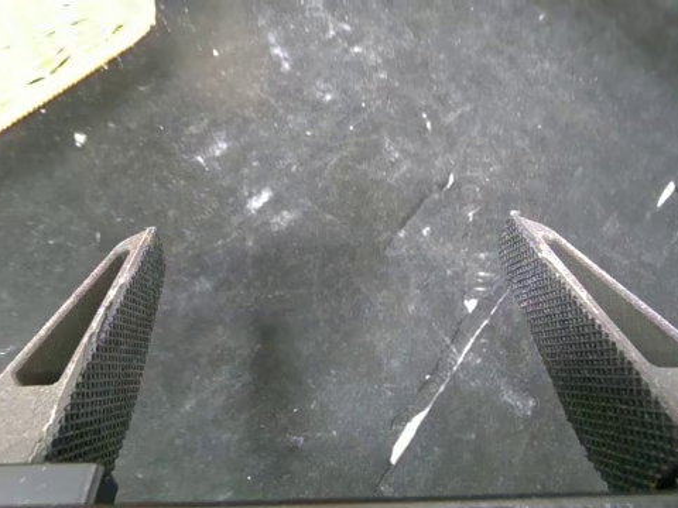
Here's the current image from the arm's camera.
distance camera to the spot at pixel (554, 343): 0.104 m
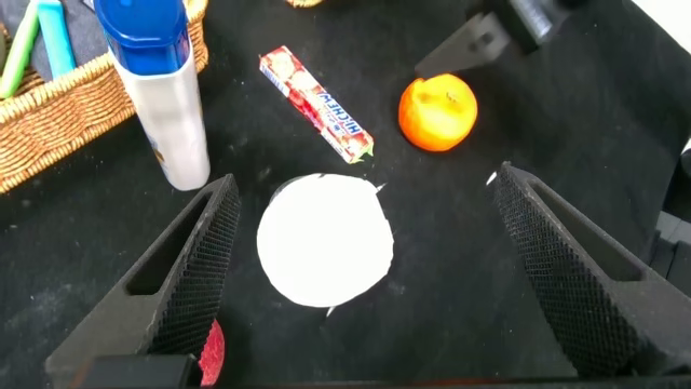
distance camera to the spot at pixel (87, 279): 0.238 m
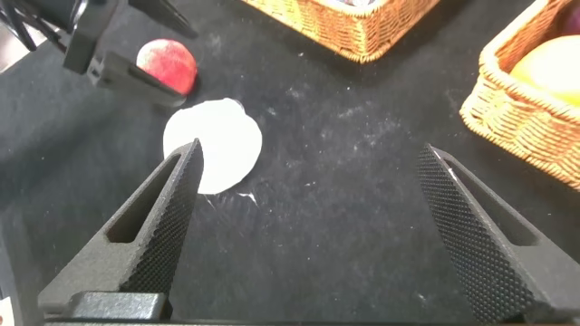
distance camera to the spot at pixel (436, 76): 0.302 m
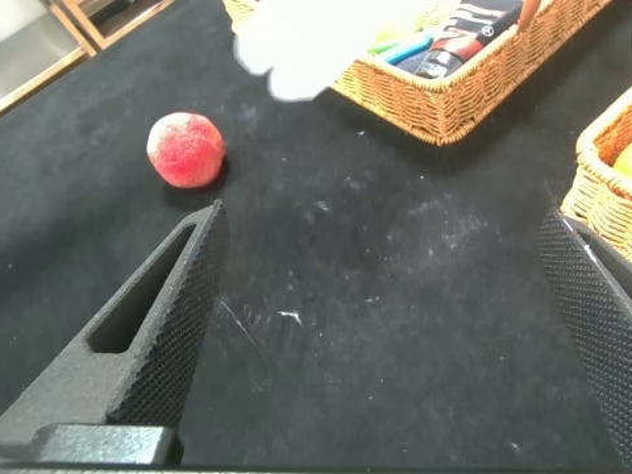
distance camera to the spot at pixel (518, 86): 0.386 m
